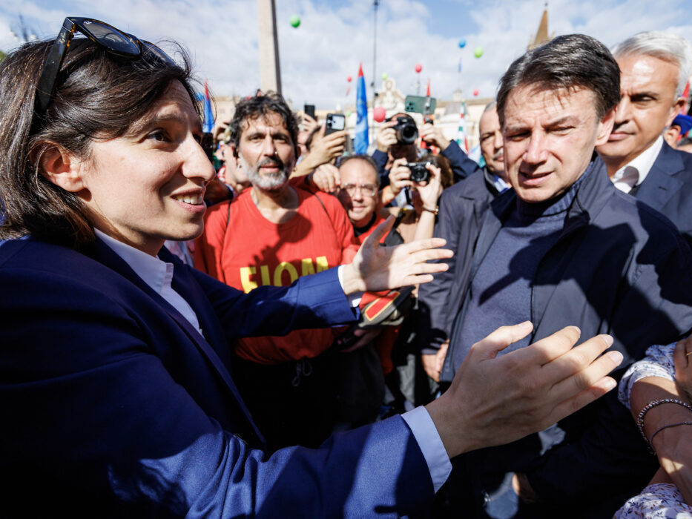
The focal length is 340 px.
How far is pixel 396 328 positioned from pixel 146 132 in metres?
2.31

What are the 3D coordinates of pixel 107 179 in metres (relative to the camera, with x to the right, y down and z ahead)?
(-0.75, -0.25, 1.04)

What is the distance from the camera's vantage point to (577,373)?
91 cm

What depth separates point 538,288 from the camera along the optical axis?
1704mm

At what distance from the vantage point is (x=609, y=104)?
5.66 ft

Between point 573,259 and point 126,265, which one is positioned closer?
point 126,265

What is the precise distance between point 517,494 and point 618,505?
501 mm

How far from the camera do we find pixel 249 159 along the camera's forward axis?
9.19 ft

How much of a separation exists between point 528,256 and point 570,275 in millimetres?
298

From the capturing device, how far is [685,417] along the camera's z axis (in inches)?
45.7

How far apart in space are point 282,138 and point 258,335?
1.82 metres

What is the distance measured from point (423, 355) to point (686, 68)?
2560 mm

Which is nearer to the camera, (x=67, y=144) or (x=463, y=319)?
(x=67, y=144)

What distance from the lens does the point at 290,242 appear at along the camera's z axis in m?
2.57

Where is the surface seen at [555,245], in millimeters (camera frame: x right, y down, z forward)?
(970, -68, 1650)

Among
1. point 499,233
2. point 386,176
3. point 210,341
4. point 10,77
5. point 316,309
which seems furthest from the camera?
point 386,176

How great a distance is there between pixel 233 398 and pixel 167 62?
1.20 m

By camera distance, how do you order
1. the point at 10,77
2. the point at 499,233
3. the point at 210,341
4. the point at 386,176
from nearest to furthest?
the point at 10,77
the point at 210,341
the point at 499,233
the point at 386,176

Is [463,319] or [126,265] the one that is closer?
[126,265]

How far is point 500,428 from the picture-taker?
876 millimetres

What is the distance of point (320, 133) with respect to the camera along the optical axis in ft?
11.1

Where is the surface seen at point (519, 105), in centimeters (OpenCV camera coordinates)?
(86, -77, 177)

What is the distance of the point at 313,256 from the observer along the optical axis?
2.57m
